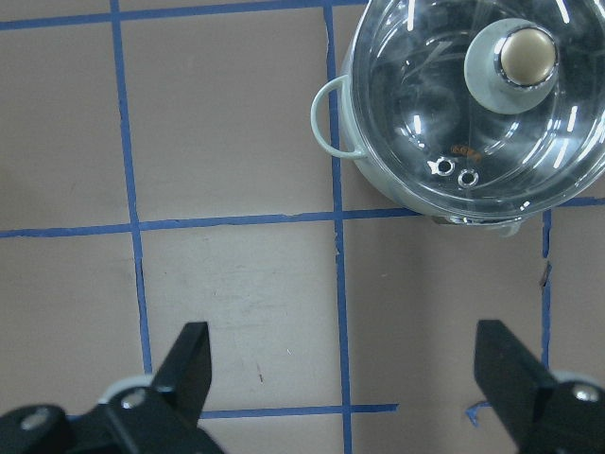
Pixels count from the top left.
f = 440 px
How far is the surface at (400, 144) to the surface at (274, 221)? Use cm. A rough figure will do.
They're about 17 centimeters apart.
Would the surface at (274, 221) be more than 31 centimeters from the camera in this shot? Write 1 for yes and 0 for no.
1
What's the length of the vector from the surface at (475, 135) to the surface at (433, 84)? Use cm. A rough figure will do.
Looks like 7 centimeters.
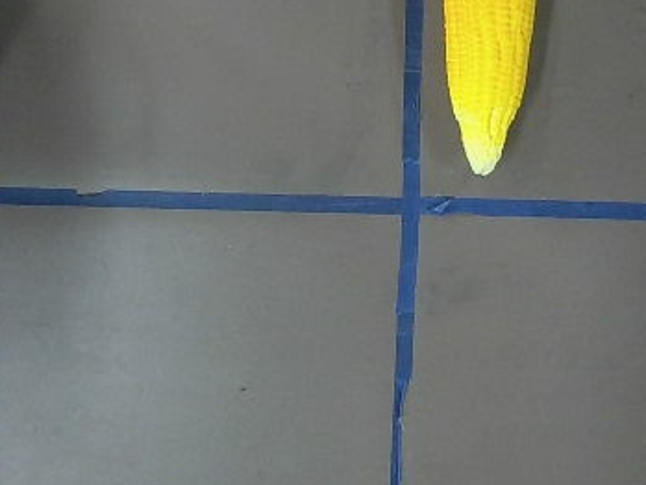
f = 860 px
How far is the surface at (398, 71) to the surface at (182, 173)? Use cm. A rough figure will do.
They're about 14 centimeters apart.
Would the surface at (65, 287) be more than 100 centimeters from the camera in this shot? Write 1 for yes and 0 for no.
0
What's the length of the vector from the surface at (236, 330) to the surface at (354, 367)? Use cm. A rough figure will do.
Looks like 7 centimeters.
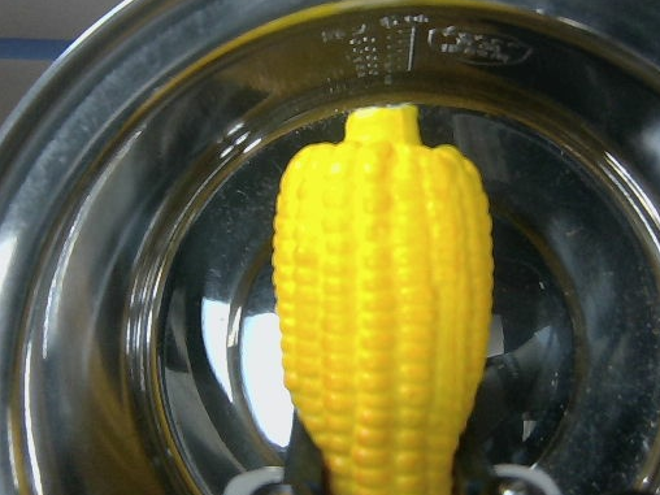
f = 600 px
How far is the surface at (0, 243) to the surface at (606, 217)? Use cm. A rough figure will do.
They're about 19 centimeters apart.
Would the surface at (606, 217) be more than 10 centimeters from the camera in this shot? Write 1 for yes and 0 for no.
1
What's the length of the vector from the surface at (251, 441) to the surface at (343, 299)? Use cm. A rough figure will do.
Looks like 12 centimeters.
